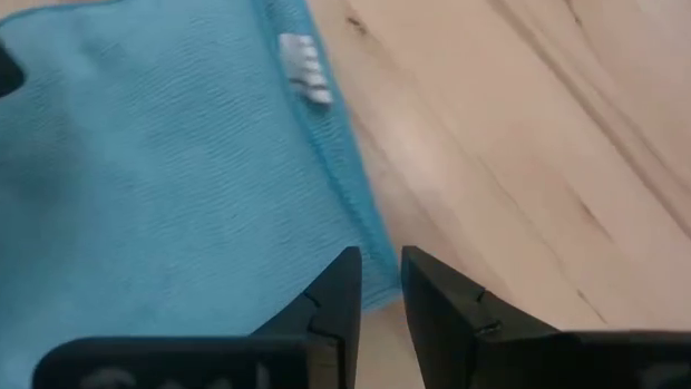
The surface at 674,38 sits 15.2 cm from the camera.
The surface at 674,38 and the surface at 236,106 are 18.5 cm apart.
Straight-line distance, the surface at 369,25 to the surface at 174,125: 9.2 cm.
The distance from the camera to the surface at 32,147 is 14.3 cm.
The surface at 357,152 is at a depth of 13.7 cm.
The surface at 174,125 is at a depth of 14.4 cm.
